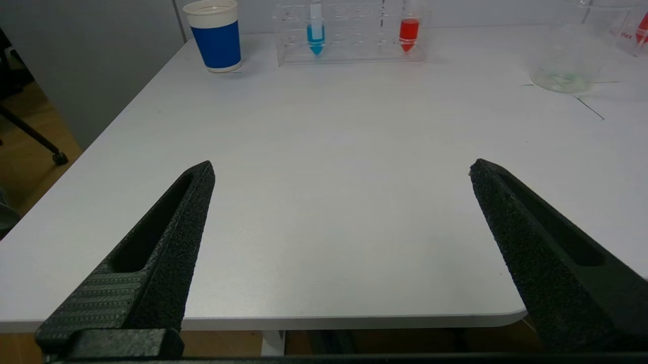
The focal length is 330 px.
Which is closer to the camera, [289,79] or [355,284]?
[355,284]

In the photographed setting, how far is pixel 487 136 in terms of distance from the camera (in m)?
0.36

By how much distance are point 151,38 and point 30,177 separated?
1.54 meters

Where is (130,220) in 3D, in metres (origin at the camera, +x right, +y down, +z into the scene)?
(-0.171, 0.037, 0.292)

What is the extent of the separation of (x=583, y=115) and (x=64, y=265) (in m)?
0.56

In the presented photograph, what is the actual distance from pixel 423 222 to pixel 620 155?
23.3 cm

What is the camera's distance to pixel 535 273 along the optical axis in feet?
0.28

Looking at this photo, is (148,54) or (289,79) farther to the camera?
(148,54)

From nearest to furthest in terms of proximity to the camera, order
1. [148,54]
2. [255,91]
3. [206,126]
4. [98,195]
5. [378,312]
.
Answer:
[378,312] → [98,195] → [206,126] → [255,91] → [148,54]

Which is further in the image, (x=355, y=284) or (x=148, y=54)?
(x=148, y=54)

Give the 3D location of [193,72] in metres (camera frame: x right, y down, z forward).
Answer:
(-0.211, -0.178, 0.537)

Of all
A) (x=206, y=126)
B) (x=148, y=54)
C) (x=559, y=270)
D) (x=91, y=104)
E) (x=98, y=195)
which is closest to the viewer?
(x=559, y=270)

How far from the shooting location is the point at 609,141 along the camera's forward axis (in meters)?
0.35

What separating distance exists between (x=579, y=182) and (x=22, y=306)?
471 millimetres

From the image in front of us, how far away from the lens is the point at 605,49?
1.343ft

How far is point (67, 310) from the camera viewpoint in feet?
0.21

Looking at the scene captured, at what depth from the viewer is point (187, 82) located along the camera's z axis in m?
0.51

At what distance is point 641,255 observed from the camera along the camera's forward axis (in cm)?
24.2

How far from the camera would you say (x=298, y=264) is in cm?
25.0

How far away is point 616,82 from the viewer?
1.469 ft

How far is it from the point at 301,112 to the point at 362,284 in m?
0.25

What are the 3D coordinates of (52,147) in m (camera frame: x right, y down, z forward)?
(-1.480, -0.178, 1.783)

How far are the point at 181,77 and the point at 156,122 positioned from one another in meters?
0.14
